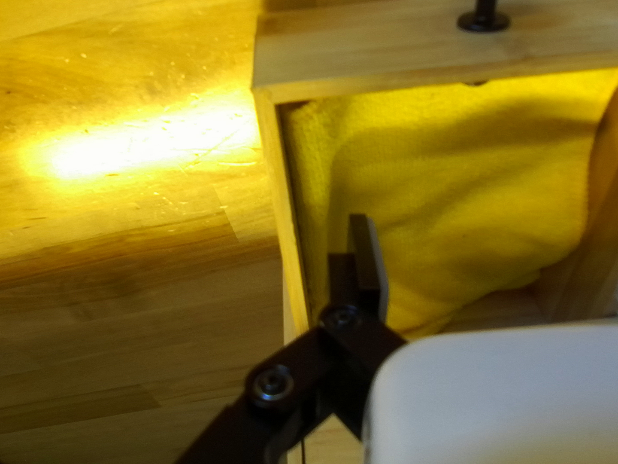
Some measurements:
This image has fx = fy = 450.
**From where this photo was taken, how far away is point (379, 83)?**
5 in

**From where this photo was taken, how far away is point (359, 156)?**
8 in

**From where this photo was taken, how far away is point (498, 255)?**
10 in

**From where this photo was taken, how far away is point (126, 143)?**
9 in

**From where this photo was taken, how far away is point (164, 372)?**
15 in

